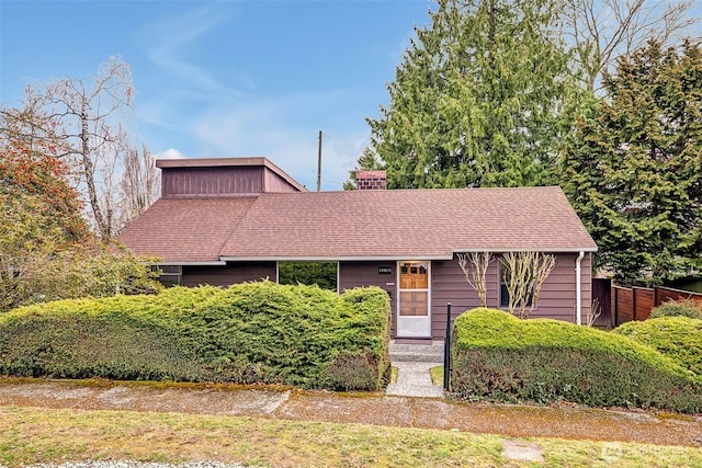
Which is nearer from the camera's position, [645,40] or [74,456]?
[74,456]

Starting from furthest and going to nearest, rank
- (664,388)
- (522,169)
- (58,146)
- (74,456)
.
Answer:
(522,169)
(58,146)
(664,388)
(74,456)

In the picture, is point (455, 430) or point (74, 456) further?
point (455, 430)

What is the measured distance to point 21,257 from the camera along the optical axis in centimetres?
862

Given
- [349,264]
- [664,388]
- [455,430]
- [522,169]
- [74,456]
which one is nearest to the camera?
[74,456]

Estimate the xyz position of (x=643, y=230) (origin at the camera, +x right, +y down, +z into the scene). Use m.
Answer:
(9.02, -0.10, 13.74)

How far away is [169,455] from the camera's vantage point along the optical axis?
4055mm

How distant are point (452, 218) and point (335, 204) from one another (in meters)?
3.36

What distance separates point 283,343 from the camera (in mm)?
7020

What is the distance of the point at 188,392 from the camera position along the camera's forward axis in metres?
6.70

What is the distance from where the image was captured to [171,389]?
6.86m

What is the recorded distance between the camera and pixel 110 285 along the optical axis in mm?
9383

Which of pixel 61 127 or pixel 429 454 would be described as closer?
pixel 429 454

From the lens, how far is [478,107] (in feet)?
59.4

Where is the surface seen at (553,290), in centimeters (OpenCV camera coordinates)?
(470, 133, 1035)

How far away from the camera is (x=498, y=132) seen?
58.4 ft

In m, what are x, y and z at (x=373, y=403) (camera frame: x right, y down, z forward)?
(0.32, 2.38, 6.24)

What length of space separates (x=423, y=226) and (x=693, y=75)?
407 inches

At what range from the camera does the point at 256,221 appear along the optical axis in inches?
471

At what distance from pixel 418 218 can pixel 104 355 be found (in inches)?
302

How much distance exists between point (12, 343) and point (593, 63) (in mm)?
22045

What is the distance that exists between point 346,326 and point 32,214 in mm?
7643

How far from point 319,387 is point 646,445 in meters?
4.22
